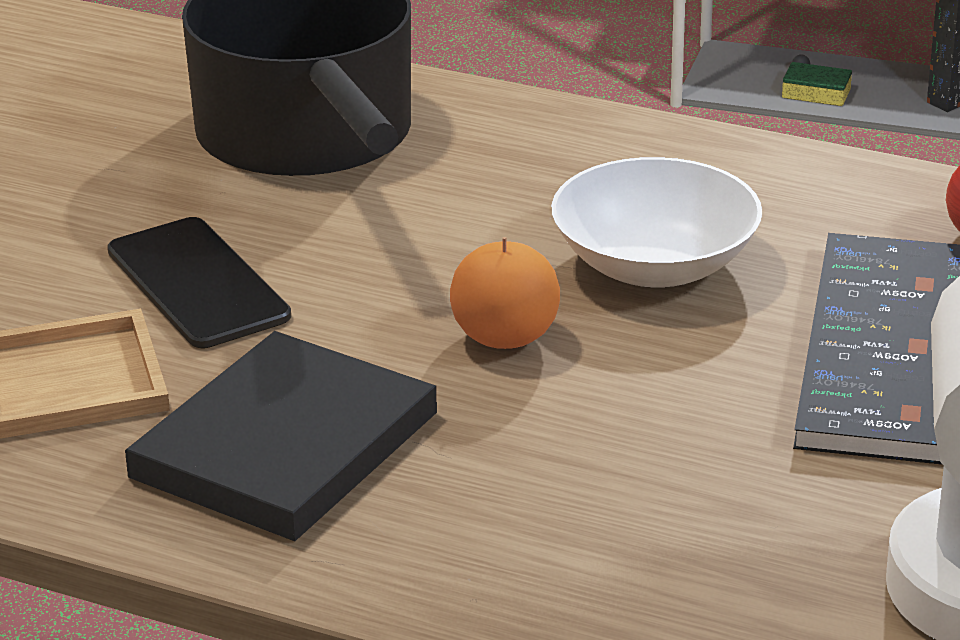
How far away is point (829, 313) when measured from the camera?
1669 mm

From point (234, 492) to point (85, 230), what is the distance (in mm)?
369

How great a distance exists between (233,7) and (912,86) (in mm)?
1767

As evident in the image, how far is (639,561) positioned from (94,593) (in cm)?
32.0

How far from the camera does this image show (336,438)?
154.3 centimetres

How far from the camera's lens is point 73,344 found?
65.77 inches

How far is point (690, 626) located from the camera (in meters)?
1.423

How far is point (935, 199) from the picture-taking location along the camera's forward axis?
182.3cm

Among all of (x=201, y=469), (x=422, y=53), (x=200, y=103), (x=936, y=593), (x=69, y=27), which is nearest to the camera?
(x=936, y=593)

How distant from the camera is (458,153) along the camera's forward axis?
189.0 cm

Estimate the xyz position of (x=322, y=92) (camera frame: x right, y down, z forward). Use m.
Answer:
(-0.111, -0.160, 1.787)

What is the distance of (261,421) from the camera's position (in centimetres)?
155.9

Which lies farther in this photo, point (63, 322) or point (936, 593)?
point (63, 322)

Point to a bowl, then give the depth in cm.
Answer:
(656,219), 178.7 cm

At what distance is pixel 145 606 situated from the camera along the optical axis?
58.07 inches

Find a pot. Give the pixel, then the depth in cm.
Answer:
(299, 94), 182.7 cm

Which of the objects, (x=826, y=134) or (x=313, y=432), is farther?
(x=826, y=134)

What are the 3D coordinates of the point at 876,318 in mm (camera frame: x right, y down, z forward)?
(260, -1, 1663)

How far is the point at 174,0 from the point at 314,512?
2.416 metres
